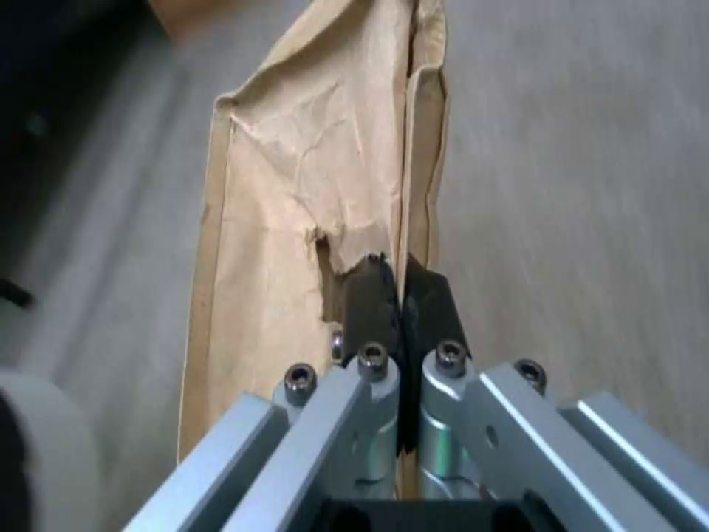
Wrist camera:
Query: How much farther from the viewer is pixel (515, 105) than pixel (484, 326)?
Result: 0.115m
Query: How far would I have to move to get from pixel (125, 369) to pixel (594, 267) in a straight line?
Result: 0.642m
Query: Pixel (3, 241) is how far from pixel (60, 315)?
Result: 0.441m
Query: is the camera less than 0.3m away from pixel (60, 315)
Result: nope
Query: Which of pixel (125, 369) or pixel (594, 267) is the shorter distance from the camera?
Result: pixel (594, 267)
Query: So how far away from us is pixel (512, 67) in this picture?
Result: 0.524m
